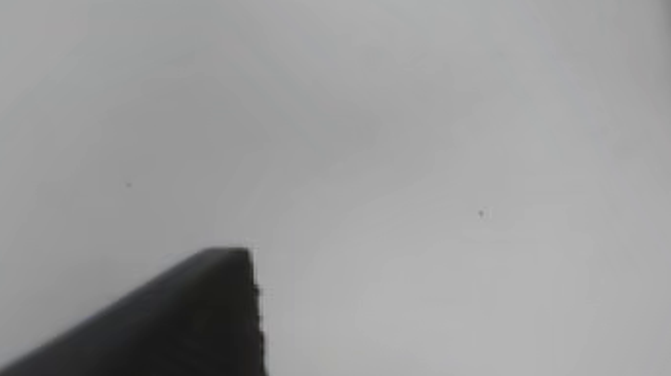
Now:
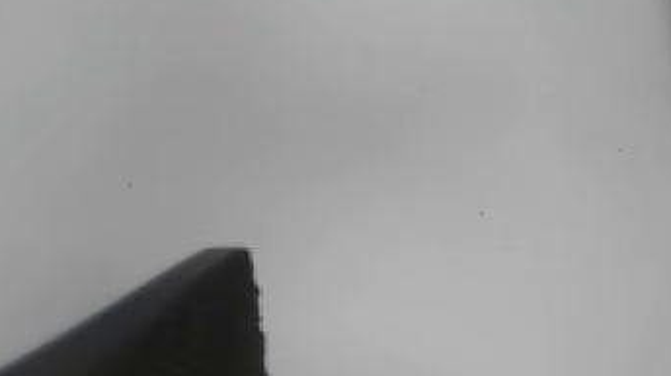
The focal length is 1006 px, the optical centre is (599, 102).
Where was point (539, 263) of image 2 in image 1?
[539, 264]
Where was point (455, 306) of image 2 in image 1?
[455, 307]
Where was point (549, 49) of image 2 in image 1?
[548, 49]
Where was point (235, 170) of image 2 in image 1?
[233, 170]
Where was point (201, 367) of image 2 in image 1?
on the gripper
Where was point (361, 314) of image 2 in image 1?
[361, 315]
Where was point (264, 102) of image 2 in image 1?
[263, 102]
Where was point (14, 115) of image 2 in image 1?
[12, 116]
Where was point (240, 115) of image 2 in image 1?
[239, 116]
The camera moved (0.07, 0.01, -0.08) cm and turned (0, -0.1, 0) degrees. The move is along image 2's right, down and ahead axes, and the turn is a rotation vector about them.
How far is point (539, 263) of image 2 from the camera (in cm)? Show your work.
In image 1: (539, 264)
Lens distortion: small
Corrected for the turn = (539, 264) rotated by (0, 0.1, 0) degrees = (541, 264)
Parallax in x = 541 − 539 = 2 px, too small to triangulate
Estimated depth ≈ 40.8 cm
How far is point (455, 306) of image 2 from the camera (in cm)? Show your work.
In image 1: (455, 307)
Lens distortion: small
Corrected for the turn = (455, 307) rotated by (0, 0.1, 0) degrees = (457, 307)
Parallax in x = 457 − 455 = 2 px, too small to triangulate
Estimated depth ≈ 39.3 cm
